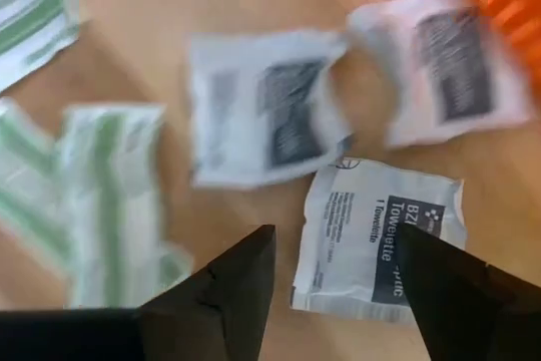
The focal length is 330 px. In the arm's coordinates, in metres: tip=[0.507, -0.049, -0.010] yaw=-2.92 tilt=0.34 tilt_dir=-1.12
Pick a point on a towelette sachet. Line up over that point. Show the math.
Towelette sachet: at (379, 241)
Where the gripper would land: (340, 235)
Offset right in the image ≈ 0.012 m
Offset up in the image ≈ -0.001 m
Image right, in the arm's axes = (cos(yaw), sin(yaw)) = (cos(-2.92), sin(-2.92)) = (-0.976, -0.220)
Image up, in the arm's axes = (-sin(yaw), cos(yaw)) = (0.220, -0.976)
Move = offset right × image right + offset up × image up = 0.012 × (-0.976, -0.220) + (-0.001) × (0.220, -0.976) = (-0.012, -0.002) m
New position = tip + move = (0.507, -0.049) + (-0.012, -0.002) = (0.495, -0.051) m
Length of the move = √((-0.012)² + (-0.002)²) = 0.012 m
Lined up to begin with (within 0.02 m)? 0.012 < 0.02, so yes
